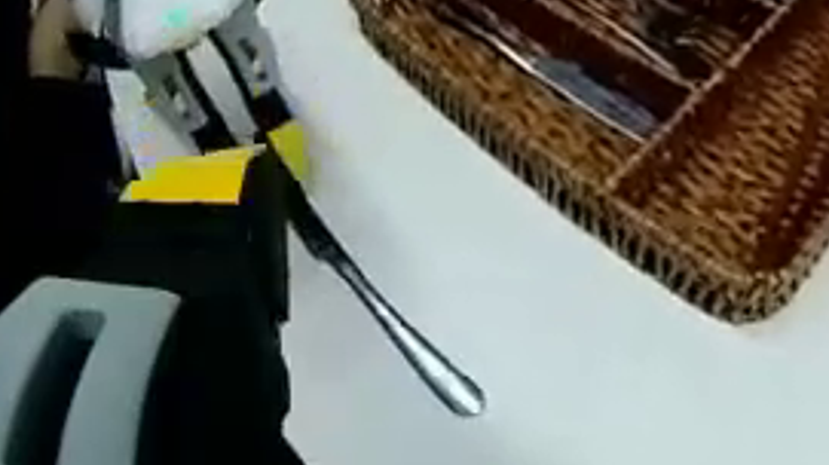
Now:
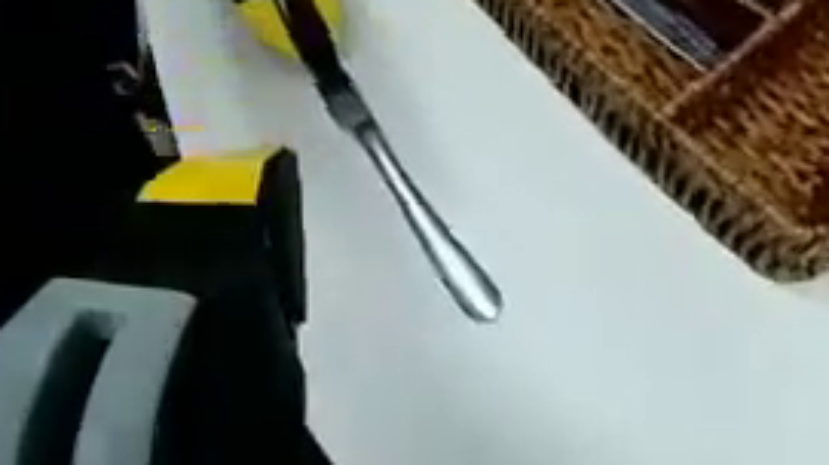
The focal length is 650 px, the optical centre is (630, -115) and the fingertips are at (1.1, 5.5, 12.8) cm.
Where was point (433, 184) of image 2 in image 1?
[406, 295]
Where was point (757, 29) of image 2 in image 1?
[684, 100]
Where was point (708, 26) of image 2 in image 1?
[644, 100]
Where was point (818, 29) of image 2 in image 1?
[747, 91]
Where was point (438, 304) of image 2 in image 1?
[427, 403]
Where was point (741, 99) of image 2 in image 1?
[682, 164]
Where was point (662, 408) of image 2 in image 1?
[640, 453]
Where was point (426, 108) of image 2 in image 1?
[391, 218]
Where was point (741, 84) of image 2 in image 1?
[681, 150]
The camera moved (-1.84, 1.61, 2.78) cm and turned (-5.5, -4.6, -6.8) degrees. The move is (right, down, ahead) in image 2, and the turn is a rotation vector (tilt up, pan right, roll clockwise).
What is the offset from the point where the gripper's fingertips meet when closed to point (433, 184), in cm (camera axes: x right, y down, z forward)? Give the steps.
Match in image 1: (406, 295)
Lens distortion: too large to triangulate
Depth ~ 28.2 cm
Right of the camera ~ -9.6 cm
Down from the camera ~ 14.6 cm
Offset = (right, down, depth) - fingertips = (-9.6, 14.6, 28.2) - (1.1, 5.5, 12.8) = (-10.7, 9.1, 15.4) cm
Between the fingers? no
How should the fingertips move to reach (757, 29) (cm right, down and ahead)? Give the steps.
Match in image 1: (684, 100)
Lens distortion: small
Corrected for the turn = (684, 100) rotated by (5.5, 4.6, 6.8) degrees = (713, 42)
Shift in x = 713 - 757 = -44 px
Pixels from centre = 713 - 630 = 83 px
Depth = (focal length * move right - pixels from centre * move ahead) / shift = (650 * (-1.84) - 83 * 2.78) / (-44) = (-1196 - 230.74) / (-44) = -1426.74 / (-44) = 32.4 cm
Right of the camera ~ 6.5 cm
Down from the camera ~ 7.4 cm
Offset = (right, down, depth) - fingertips = (6.5, 7.4, 32.4) - (1.1, 5.5, 12.8) = (5.4, 1.9, 19.6) cm
Between the fingers? no
